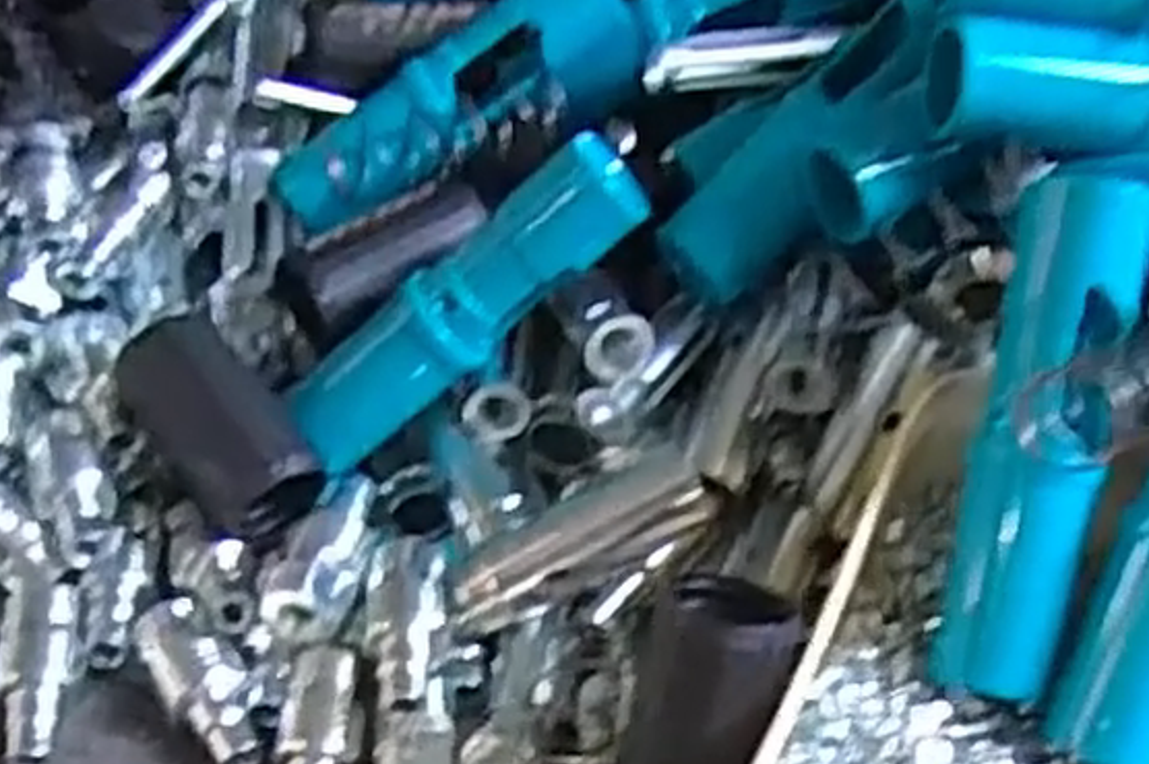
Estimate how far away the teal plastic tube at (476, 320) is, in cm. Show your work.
Edges: (306, 444), (630, 169)
Actual size ~ 12.0 cm
Size in the image = sqrt((630 - 306)**2 + (444 - 169)**2) = 425 px
Focal length ~ 1460 px
Depth = focal length * actual size / size in the image = 1460 * 12.0 / 425 = 41.2 cm
